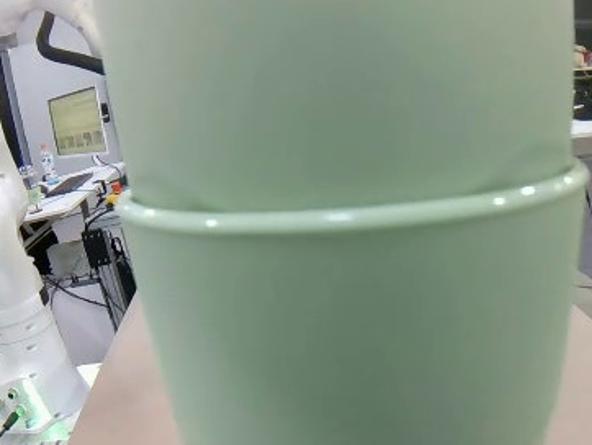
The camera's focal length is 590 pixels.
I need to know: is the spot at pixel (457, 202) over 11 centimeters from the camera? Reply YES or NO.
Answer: NO
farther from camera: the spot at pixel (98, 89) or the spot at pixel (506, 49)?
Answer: the spot at pixel (98, 89)
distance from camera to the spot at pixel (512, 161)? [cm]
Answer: 6.7 centimeters
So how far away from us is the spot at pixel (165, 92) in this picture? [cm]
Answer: 6.9 centimeters
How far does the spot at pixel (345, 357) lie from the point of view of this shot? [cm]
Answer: 6.9 centimeters
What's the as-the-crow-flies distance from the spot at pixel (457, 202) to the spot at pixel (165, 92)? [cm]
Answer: 3.7 centimeters
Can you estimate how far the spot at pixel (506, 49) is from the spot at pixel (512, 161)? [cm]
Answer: 1.3 centimeters
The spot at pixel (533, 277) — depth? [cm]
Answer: 7.2 centimeters
